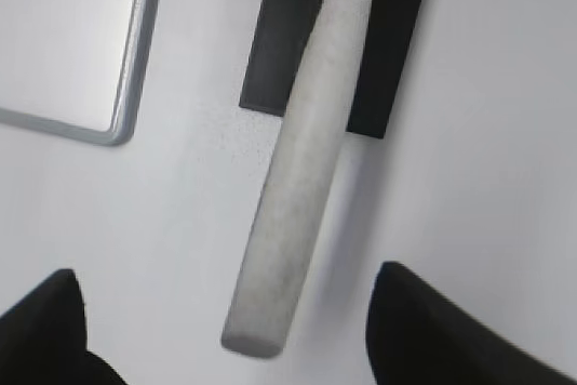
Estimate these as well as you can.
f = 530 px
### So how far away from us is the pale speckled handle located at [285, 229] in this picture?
Estimated at 143 mm.

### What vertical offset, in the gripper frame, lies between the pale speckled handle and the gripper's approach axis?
6 mm up in the wrist view.

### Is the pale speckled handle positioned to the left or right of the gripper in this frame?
Right!

